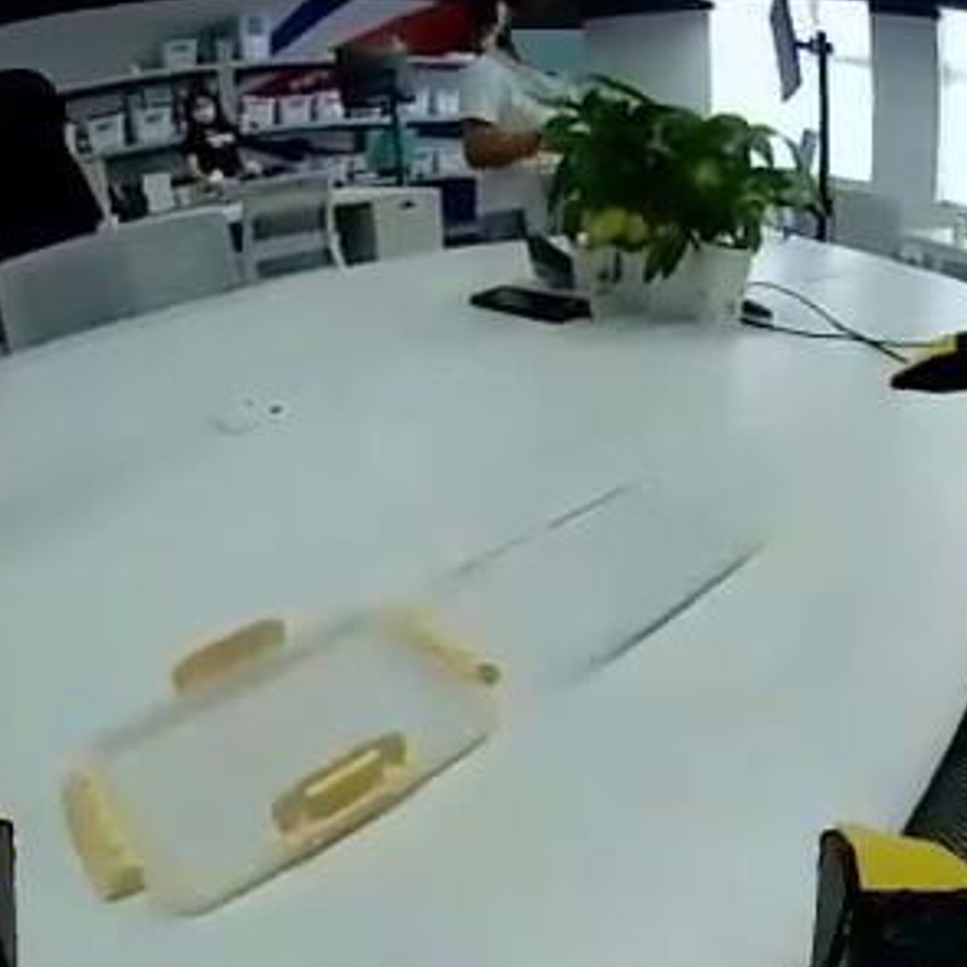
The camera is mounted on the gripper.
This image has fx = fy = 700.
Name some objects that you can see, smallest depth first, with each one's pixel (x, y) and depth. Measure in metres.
- clear plastic container: [270, 749], 0.293 m
- green potted plant: [663, 208], 0.789 m
- black smartphone: [509, 299], 0.945 m
- gray mesh chair: [867, 221], 2.815 m
- gray mesh chair: [286, 224], 3.267 m
- black monitor: [368, 77], 4.109 m

